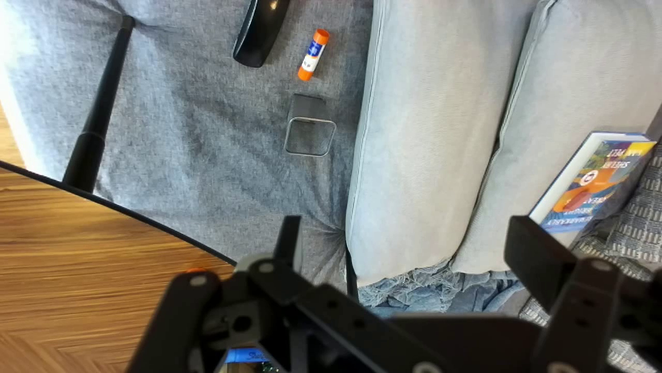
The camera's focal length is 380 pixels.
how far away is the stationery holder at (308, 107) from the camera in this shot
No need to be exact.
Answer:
84 centimetres
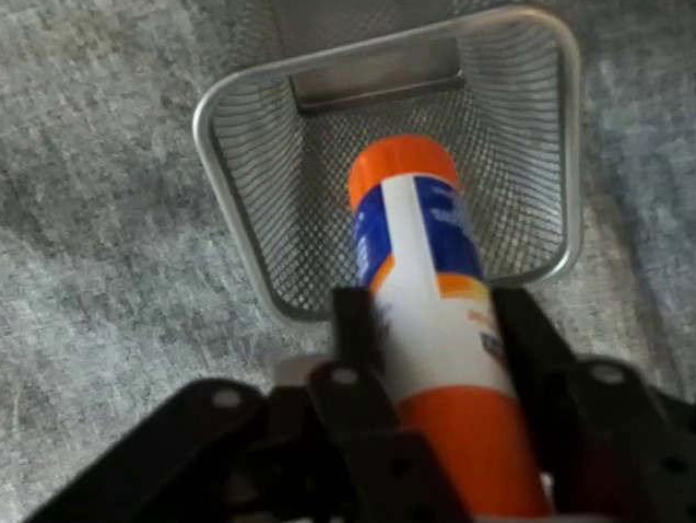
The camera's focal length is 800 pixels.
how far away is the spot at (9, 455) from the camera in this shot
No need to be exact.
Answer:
39 centimetres
